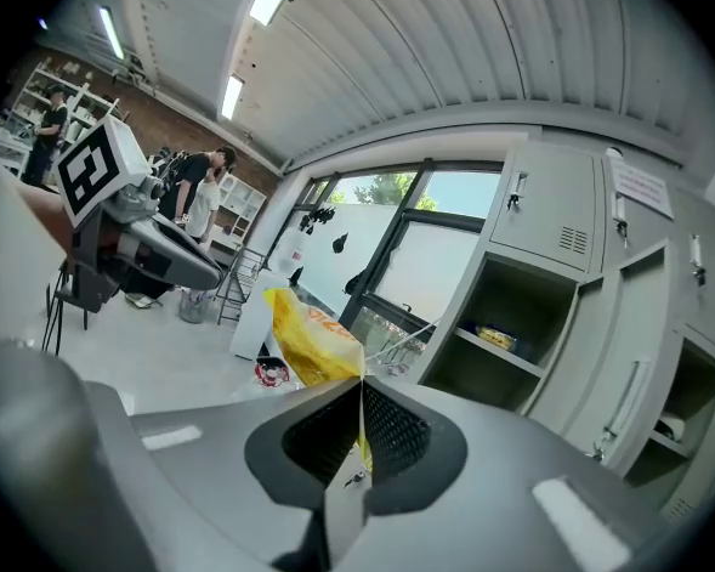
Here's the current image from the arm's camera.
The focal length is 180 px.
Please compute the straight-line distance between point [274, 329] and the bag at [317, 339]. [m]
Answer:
0.036 meters.
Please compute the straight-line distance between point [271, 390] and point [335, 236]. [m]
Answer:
1.779 meters.
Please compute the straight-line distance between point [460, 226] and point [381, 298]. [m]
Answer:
0.796 meters.
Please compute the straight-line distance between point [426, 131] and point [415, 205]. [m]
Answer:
0.710 meters.
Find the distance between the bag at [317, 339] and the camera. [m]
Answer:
0.123 meters.
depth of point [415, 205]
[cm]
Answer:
154.5 centimeters.
